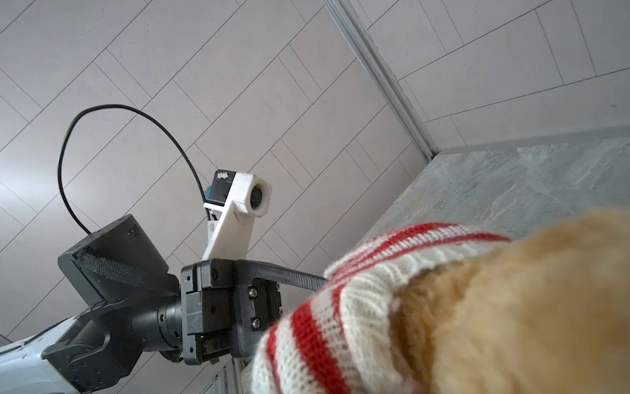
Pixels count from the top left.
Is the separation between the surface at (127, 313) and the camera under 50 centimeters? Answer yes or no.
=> Yes.
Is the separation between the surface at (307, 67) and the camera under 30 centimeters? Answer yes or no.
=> No.
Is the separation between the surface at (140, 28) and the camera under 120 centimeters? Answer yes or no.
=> Yes.
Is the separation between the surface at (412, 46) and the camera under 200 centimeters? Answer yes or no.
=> Yes.
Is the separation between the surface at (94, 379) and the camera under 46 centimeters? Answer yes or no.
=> Yes.
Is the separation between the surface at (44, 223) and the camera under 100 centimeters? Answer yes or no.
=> Yes.
